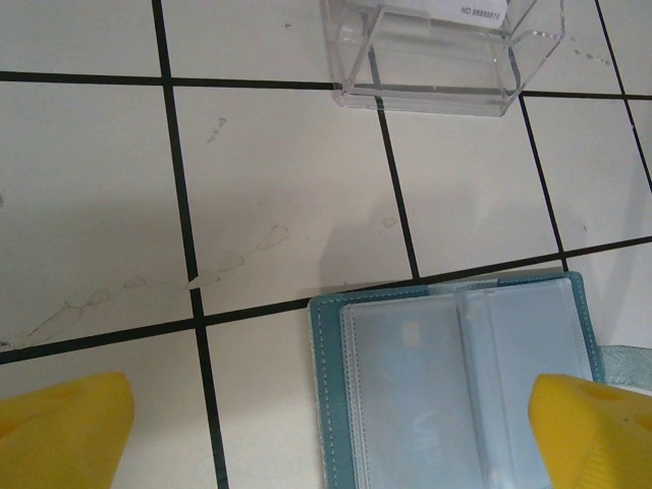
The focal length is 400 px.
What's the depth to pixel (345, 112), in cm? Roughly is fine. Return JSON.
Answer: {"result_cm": 19}
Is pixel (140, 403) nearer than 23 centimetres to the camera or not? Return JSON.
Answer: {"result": true}
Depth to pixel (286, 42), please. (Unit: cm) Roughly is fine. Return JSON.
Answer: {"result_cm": 19}
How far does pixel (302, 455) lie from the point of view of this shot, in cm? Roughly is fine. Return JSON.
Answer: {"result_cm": 16}
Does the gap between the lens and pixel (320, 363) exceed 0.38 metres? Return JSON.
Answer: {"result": false}
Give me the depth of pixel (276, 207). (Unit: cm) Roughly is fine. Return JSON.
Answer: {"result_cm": 17}
